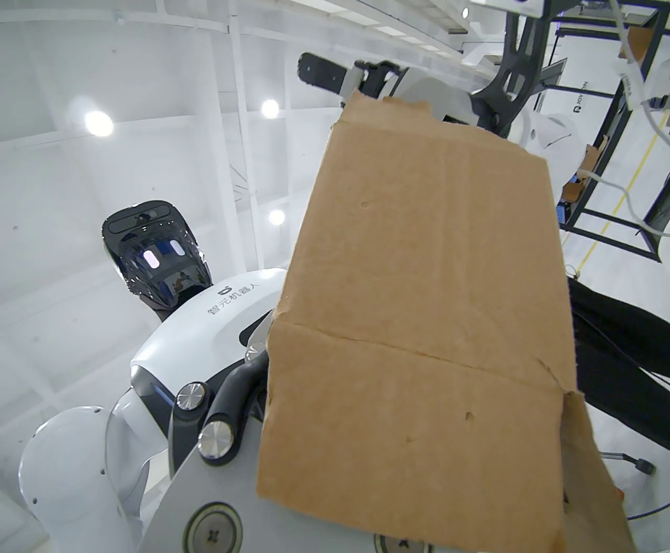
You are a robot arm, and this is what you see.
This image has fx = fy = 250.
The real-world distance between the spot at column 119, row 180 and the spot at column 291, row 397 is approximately 3.56 m.
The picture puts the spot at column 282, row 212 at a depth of 3.97 m.
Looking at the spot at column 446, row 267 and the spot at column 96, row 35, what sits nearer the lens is the spot at column 446, row 267.
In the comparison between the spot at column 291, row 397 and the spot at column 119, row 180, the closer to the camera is the spot at column 291, row 397.
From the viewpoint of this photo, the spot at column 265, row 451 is 0.06 m away.
